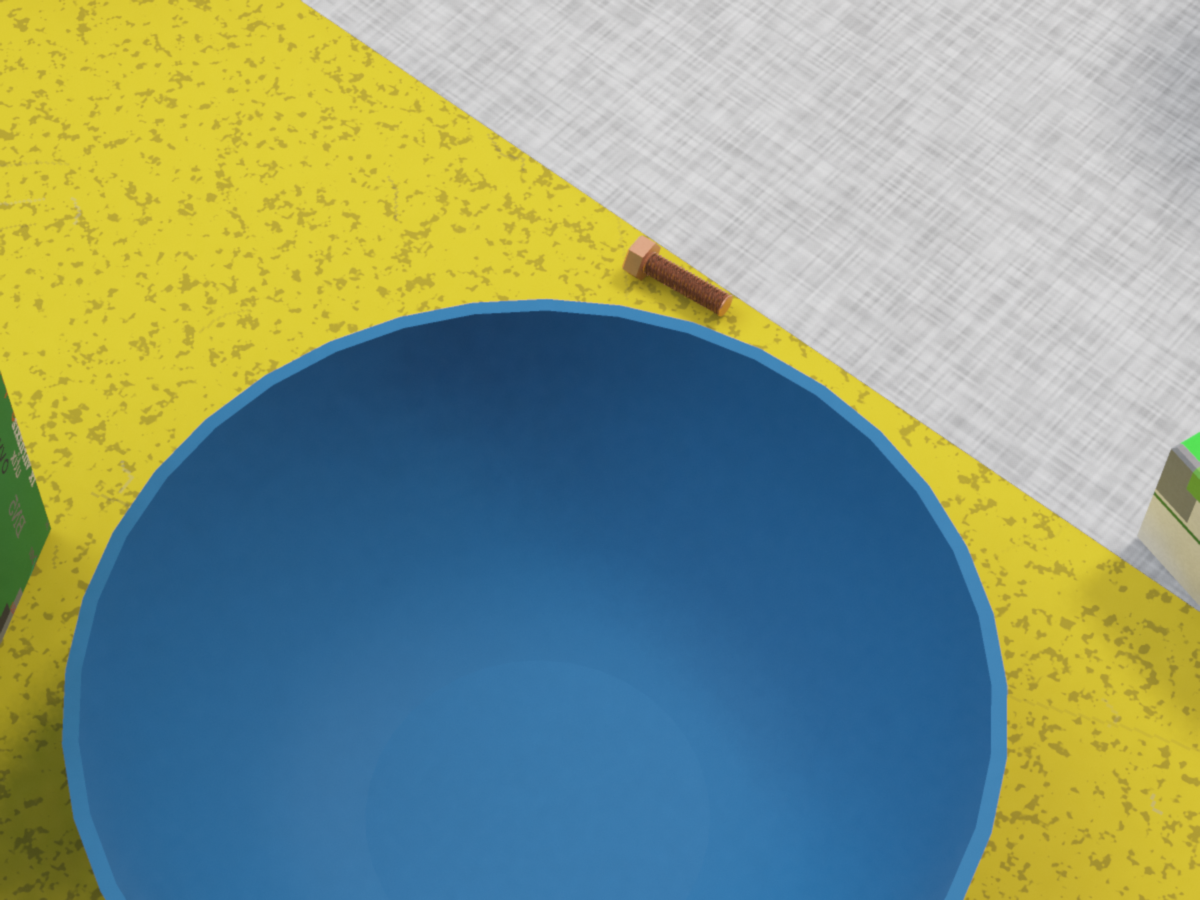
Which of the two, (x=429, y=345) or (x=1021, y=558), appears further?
(x=1021, y=558)

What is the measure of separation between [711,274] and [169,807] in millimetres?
195

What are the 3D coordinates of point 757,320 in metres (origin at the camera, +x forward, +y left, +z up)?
(0.591, -0.038, 0.031)

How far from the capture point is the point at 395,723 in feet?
1.725

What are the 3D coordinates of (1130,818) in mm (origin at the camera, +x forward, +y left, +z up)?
(522, -112, -78)

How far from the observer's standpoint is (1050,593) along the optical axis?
551 millimetres

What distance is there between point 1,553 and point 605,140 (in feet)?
0.618

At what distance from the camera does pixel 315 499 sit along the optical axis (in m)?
0.520

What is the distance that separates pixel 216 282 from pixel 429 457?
0.096 m

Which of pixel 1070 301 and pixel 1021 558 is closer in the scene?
pixel 1021 558

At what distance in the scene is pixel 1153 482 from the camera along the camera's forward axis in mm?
568

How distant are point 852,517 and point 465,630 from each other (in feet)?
0.294

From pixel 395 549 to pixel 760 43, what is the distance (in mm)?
187

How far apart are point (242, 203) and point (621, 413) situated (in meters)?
0.134

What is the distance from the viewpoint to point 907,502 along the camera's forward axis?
493mm

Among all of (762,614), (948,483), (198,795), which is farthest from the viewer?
(948,483)

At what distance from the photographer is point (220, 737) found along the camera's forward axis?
0.503 metres

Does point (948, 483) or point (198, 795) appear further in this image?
point (948, 483)

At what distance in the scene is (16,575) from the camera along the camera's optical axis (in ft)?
1.767

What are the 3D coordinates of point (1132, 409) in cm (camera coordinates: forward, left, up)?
(57.9, -12.5, 0.9)

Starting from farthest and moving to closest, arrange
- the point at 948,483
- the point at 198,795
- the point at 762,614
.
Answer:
the point at 948,483, the point at 762,614, the point at 198,795

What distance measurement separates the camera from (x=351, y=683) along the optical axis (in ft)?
1.729

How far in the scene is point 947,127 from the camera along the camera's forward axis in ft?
2.050
